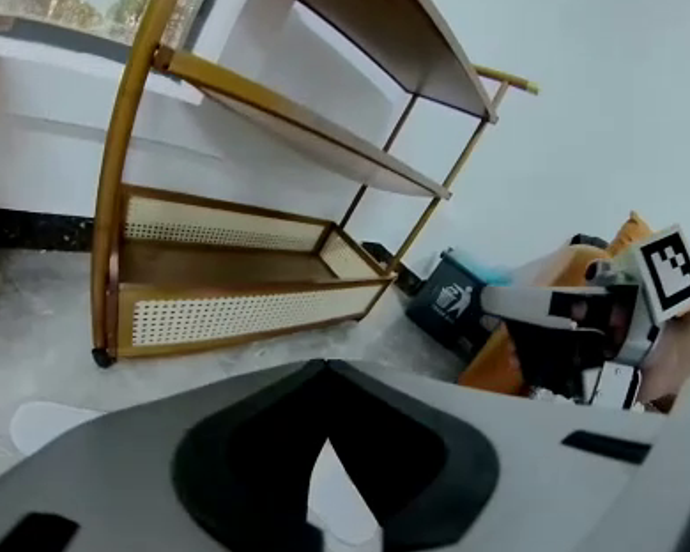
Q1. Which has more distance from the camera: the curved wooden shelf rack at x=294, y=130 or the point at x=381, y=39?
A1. The more distant is the point at x=381, y=39.

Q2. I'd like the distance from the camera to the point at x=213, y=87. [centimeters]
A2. 17.9 centimeters or so.

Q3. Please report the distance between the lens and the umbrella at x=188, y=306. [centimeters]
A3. No umbrella in view, so I can't say.

